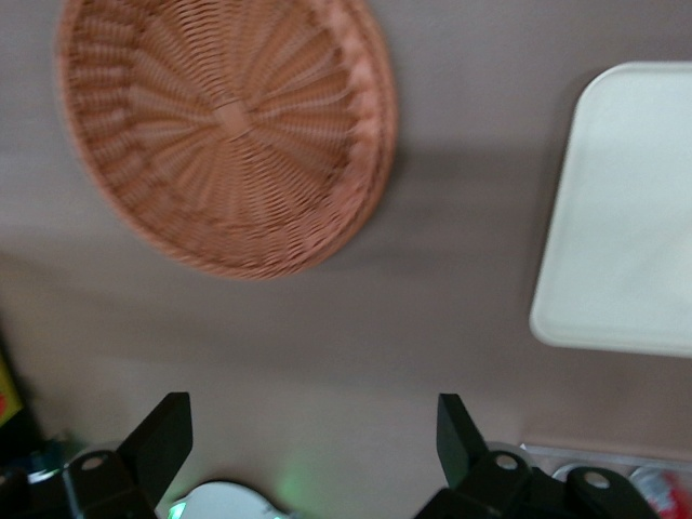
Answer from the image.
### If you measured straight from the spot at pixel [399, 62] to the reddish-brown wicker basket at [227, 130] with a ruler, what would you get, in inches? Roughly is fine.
7 inches

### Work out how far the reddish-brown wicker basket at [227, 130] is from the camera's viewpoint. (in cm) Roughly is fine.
40 centimetres

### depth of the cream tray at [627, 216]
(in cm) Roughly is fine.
38 centimetres

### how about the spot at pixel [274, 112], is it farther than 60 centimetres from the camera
nope

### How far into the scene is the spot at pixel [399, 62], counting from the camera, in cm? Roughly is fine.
36 centimetres

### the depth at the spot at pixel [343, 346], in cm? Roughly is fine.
49 centimetres

